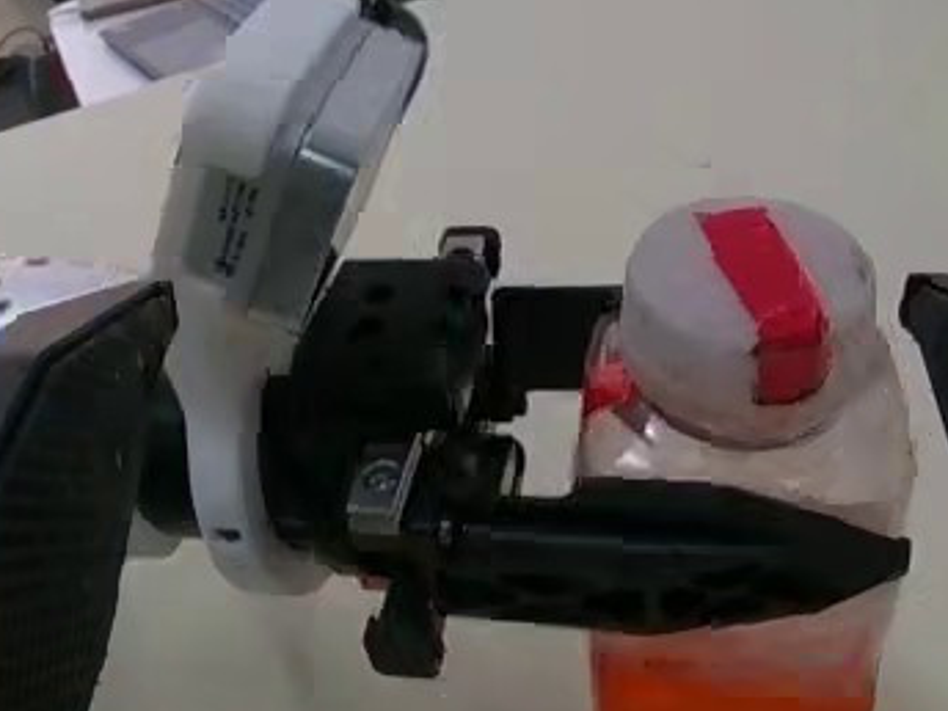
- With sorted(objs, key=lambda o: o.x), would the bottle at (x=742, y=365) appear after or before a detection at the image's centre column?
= after
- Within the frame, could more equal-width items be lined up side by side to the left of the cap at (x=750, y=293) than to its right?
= yes
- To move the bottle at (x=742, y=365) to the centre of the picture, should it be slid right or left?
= left
